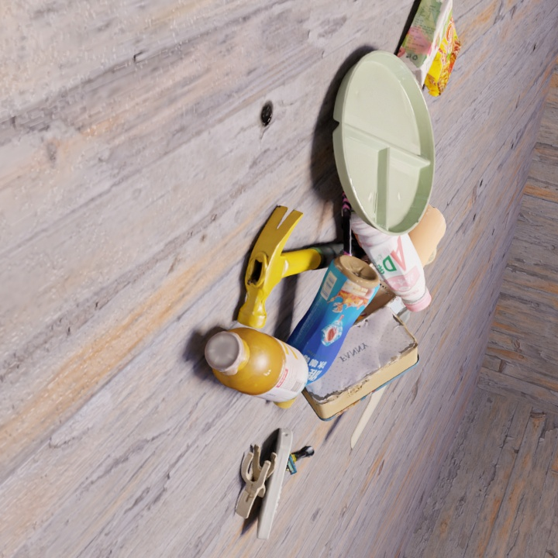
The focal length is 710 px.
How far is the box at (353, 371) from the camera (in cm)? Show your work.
Edges: (306, 400), (407, 328)
Actual span across the view: about 17.2 cm
Apparent span = sqrt((407 - 306)^2 + (400 - 328)^2) = 124 px
Distance = focal length * actual span / apparent span = 710 * 17.2 / 124 = 98.5 cm
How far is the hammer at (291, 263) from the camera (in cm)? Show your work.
Edges: (325, 243), (256, 329)
Actual span across the view: about 13.5 cm
Apparent span = sqrt((325 - 256)^2 + (329 - 243)^2) = 110 px
Distance = focal length * actual span / apparent span = 710 * 13.5 / 110 = 87.1 cm
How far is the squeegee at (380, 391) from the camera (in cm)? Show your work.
Edges: (394, 298), (355, 446)
Actual span across the view: about 26.7 cm
Apparent span = sqrt((394 - 355)^2 + (446 - 298)^2) = 153 px
Distance = focal length * actual span / apparent span = 710 * 26.7 / 153 = 123.9 cm
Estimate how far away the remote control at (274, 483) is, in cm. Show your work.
Edges: (287, 429), (262, 539)
Actual span across the view: about 15.7 cm
Apparent span = sqrt((287 - 262)^2 + (539 - 429)^2) = 113 px
Distance = focal length * actual span / apparent span = 710 * 15.7 / 113 = 98.6 cm
